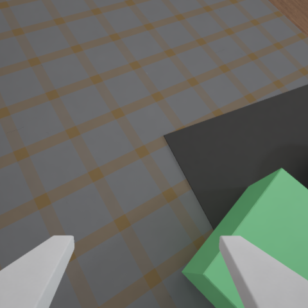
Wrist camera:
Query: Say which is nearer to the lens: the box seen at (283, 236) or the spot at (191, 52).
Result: box seen at (283, 236)
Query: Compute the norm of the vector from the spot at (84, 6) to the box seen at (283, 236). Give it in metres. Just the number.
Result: 0.380
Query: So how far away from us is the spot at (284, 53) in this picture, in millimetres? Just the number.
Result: 375
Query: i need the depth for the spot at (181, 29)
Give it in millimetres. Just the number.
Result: 361
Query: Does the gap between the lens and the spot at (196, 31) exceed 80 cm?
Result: no
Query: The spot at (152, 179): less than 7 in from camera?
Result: no
